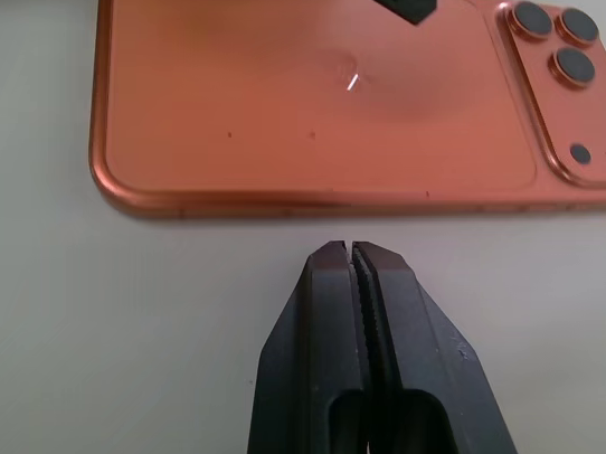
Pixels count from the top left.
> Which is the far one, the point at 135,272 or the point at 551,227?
The more distant is the point at 551,227.
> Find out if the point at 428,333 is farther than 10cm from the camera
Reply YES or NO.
NO
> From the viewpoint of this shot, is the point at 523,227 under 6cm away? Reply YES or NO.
NO
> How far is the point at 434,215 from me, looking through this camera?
Around 11.3cm.
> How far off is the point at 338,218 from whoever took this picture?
About 10.6cm from the camera.
